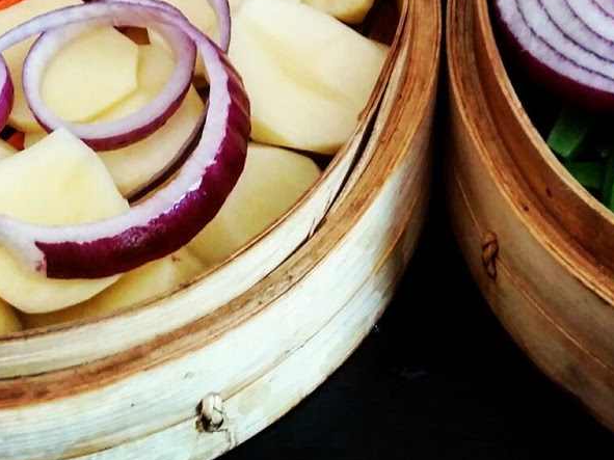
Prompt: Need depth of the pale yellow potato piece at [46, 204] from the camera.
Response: About 12.9 inches from the camera.

